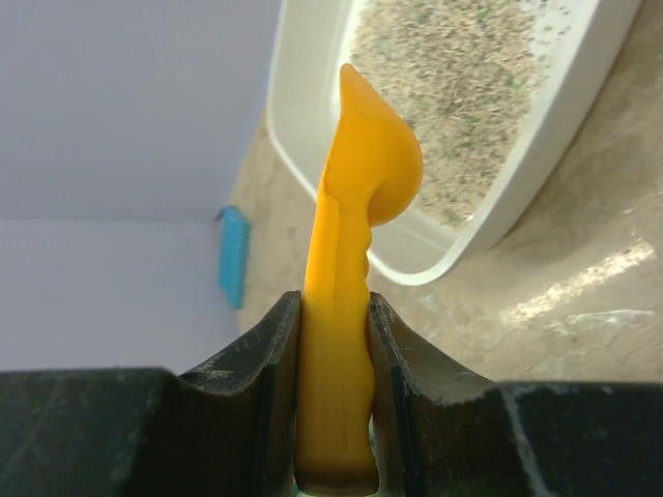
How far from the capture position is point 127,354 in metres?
0.799

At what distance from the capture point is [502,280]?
1.019 ft

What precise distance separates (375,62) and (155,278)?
70.7 centimetres

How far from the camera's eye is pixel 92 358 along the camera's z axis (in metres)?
0.768

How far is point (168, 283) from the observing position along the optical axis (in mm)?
908

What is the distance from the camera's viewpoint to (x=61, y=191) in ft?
2.638

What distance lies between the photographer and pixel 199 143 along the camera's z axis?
0.795 m

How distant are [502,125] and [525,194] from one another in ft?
0.242

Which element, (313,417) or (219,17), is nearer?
(313,417)

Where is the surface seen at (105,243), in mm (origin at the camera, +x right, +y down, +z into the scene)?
(-518, -24, 894)

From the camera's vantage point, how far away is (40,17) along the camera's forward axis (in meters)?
0.526

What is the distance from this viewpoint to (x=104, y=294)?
32.98 inches

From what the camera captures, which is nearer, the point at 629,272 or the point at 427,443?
the point at 427,443

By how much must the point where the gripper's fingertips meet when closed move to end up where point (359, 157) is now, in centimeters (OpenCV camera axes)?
(1.0, -6.1, 3.1)

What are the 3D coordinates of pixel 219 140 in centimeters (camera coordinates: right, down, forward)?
(-23.8, -22.7, 80.3)

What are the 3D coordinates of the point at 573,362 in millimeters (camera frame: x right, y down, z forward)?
(154, 71, 267)

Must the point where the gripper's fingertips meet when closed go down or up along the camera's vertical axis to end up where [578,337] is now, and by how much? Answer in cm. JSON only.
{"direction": "down", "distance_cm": 3.6}

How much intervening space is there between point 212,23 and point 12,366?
673 mm

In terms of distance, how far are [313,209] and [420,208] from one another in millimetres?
225

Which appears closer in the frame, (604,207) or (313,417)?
(313,417)

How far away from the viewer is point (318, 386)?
113mm

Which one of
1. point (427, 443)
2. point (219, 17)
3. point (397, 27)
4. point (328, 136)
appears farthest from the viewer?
point (219, 17)

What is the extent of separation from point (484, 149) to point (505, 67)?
5.9 centimetres

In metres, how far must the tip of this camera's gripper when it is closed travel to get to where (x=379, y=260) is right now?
0.163

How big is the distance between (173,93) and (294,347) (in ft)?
2.267

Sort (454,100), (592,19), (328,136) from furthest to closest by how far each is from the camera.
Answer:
(328,136)
(454,100)
(592,19)

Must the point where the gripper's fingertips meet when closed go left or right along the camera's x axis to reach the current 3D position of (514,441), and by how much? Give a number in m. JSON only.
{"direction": "right", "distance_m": 0.016}
